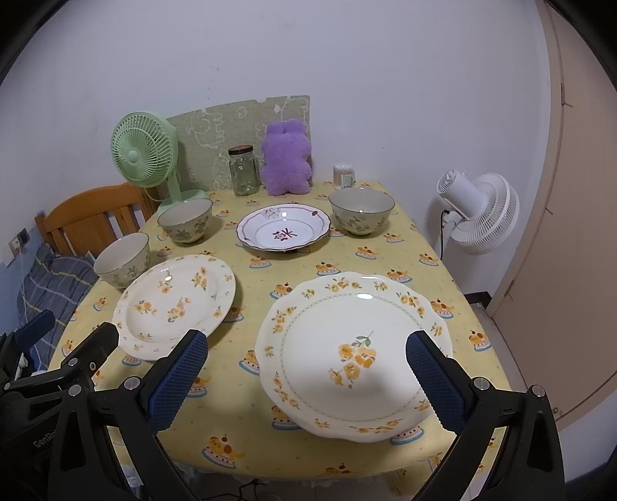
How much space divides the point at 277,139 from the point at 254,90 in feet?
0.600

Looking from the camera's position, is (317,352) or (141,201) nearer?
(317,352)

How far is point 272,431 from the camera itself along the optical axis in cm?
18.7

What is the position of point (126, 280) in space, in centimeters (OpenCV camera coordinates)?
(-30.3, 2.8, 31.5)

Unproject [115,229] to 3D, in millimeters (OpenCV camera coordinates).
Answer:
(-822, -147, 769)

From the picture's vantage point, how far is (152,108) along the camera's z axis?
1.709 ft

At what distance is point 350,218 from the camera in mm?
402

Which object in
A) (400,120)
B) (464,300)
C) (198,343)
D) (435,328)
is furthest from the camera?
(400,120)

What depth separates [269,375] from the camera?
0.688 feet

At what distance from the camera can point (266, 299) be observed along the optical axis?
1.093 ft

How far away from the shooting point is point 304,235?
17.82 inches

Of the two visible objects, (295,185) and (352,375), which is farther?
(295,185)

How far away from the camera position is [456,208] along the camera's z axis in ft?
1.984

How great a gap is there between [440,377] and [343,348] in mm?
194

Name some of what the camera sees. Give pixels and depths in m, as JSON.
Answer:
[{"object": "scalloped flat plate", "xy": [353, 354], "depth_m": 0.251}]

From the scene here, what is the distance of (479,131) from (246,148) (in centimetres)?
80.3

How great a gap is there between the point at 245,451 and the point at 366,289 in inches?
9.59

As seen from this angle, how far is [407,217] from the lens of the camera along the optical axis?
0.515 metres
